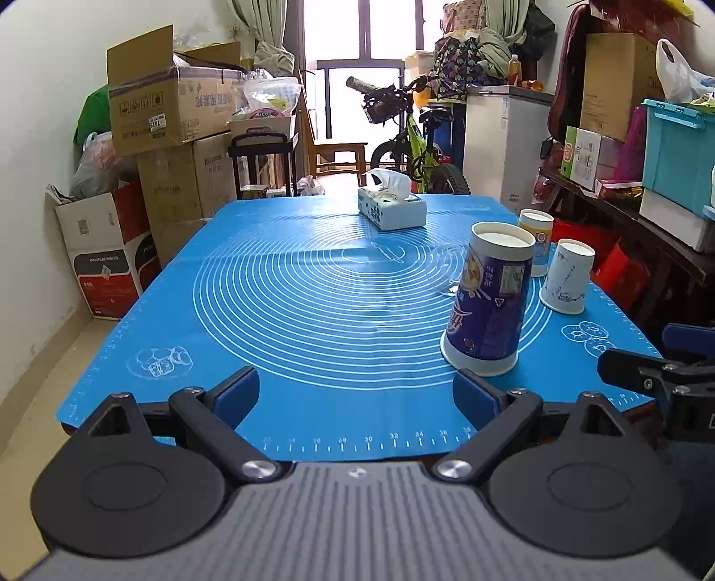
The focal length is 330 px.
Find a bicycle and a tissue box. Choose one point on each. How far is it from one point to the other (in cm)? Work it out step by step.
Bicycle: at (433, 176), depth ≈ 112.9 cm
Tissue box: at (391, 212), depth ≈ 56.9 cm
Offset in the image plane ≈ 34.8 cm
Depth offset = 112.9 − 56.9 = 56.0 cm
Straight-line distance = √(offset in the image plane² + depth offset²) = √(34.8² + 56.0²) = 65.9 cm
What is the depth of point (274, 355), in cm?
31.6
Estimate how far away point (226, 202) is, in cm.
103.7
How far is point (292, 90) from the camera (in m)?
0.934
